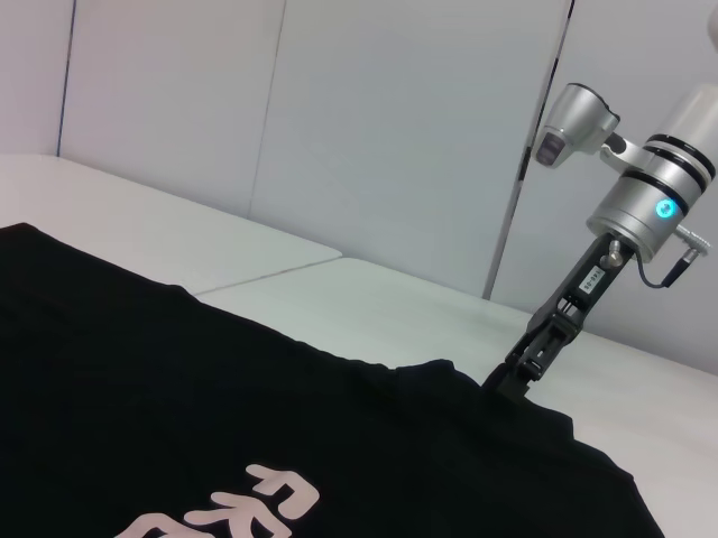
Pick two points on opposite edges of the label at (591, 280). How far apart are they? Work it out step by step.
True span ~ 2.0 cm
Opposite edges: (584, 290), (600, 269)
Span in pixels = sqrt((600 - 584)**2 + (290 - 269)**2) = 26 px
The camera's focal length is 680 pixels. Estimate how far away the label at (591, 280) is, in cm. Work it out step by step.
Depth = focal length * true span / span in pixels = 680 * 2.0 / 26 = 52.3 cm
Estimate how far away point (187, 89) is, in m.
0.99
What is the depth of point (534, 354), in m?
0.51
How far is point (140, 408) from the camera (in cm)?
40.8
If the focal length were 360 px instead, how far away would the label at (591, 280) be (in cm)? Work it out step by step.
Depth = focal length * true span / span in pixels = 360 * 2.0 / 26 = 27.7 cm
